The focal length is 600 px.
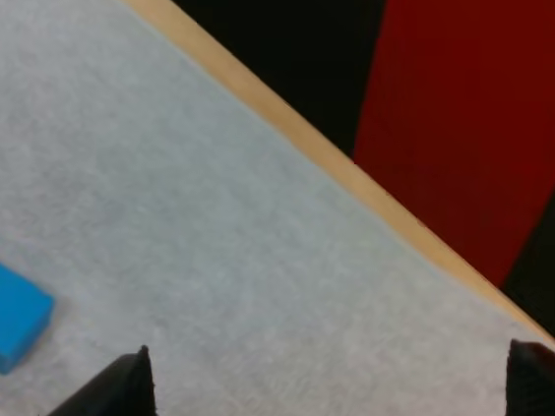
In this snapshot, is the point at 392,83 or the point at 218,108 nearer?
the point at 218,108

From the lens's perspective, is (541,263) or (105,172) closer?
(105,172)

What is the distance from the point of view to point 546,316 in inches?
36.26

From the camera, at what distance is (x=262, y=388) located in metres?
0.405

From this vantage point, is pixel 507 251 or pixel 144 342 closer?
pixel 144 342

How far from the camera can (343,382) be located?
0.431 metres

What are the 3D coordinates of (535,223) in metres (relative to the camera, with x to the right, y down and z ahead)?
(0.360, 0.022, 0.830)

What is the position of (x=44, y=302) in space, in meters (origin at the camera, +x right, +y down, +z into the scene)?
(-0.129, 0.053, 0.339)

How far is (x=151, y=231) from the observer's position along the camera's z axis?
0.428m

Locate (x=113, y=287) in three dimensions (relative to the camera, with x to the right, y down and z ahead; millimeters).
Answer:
(-108, 53, 399)

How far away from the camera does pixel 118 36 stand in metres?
0.501

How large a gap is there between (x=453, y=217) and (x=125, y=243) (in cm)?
62.9

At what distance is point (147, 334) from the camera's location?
0.392 meters

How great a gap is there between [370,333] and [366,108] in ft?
1.644

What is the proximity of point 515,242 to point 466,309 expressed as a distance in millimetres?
411

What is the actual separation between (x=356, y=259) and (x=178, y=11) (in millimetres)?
270

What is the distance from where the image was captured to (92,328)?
38.1 centimetres

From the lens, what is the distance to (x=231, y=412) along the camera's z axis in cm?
39.0

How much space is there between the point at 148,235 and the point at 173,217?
0.024 metres

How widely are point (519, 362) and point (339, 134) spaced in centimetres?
87.6

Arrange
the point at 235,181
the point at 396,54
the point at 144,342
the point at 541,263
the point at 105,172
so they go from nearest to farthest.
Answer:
the point at 144,342
the point at 105,172
the point at 235,181
the point at 396,54
the point at 541,263

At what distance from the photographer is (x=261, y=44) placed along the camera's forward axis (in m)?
0.937

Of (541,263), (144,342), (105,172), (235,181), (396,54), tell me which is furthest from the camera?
(541,263)
